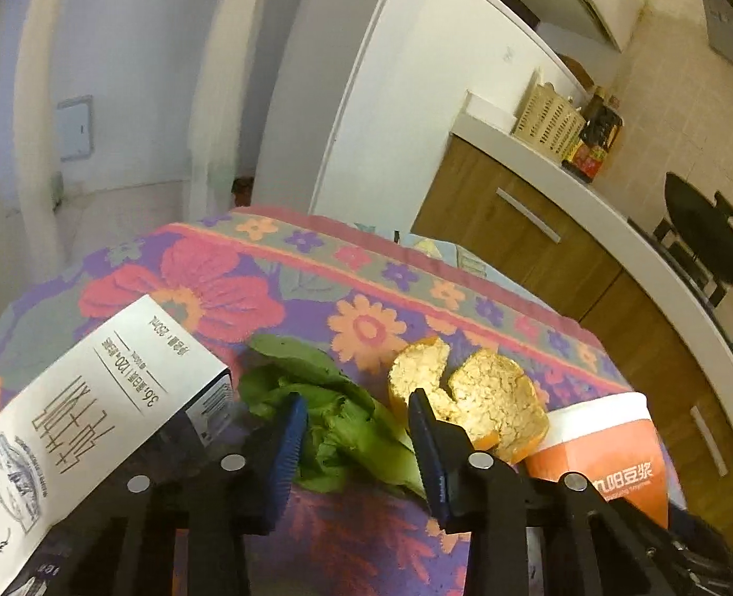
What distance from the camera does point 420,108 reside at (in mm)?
489

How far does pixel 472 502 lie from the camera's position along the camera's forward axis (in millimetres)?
62

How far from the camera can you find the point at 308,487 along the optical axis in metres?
0.114

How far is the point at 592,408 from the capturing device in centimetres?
14.5

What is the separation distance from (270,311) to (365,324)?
5.7cm

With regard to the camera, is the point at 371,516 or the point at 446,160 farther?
the point at 446,160

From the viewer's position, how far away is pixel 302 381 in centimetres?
13.6

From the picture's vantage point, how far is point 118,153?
1257mm

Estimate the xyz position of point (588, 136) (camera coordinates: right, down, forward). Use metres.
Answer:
(0.576, -0.434, 0.620)

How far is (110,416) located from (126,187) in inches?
78.79

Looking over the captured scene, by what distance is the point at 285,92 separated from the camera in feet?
1.886

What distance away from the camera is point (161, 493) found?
2.27 inches

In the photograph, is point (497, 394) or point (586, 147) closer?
point (497, 394)

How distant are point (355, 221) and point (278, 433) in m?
0.558

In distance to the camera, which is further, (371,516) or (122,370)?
(371,516)

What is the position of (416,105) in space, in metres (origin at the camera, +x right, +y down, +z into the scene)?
(0.086, -0.332, 0.480)

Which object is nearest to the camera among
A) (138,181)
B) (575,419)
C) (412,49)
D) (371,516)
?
(371,516)

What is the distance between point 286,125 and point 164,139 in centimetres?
133.9

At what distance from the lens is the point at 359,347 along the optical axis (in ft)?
0.591

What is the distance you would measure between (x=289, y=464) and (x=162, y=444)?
4.4 centimetres

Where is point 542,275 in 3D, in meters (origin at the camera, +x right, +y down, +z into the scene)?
(0.291, -0.042, 0.480)

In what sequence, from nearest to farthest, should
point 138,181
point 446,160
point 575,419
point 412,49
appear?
point 575,419
point 412,49
point 446,160
point 138,181

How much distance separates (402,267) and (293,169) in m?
0.433
